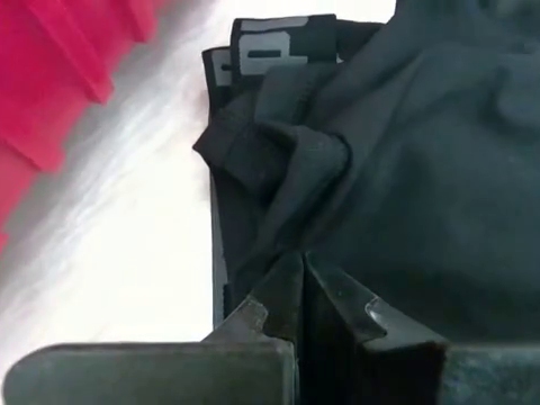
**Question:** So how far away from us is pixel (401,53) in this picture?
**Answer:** 15.0 cm.

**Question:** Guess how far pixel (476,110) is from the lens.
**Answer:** 14.9 cm.

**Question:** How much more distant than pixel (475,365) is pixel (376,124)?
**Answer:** 10.3 cm.

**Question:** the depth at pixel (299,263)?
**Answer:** 9.6 cm.

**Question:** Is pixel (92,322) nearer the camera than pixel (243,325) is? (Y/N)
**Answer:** N.

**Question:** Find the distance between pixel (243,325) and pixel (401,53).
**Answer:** 13.4 cm.

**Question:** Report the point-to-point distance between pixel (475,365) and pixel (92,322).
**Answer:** 12.9 cm.

